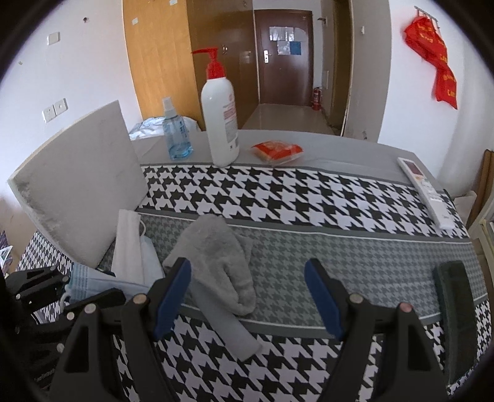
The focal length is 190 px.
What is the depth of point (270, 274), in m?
0.175
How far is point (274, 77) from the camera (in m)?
2.881
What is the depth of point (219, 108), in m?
0.245
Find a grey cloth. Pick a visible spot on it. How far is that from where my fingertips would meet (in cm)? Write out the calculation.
Where the fingertips would meet: at (248, 262), depth ≈ 12.9 cm
Grey cloth: at (218, 254), depth ≈ 15.8 cm
Forward = object depth − fingertip depth = 15.8 − 12.9 = 2.9 cm
Right of the fingertips ≈ -2.5 cm
Down from the fingertips ≈ 0.1 cm
Straight-line distance = √(forward² + right² + down²) = √(2.9² + (-2.5)² + 0.1²) = 3.8 cm
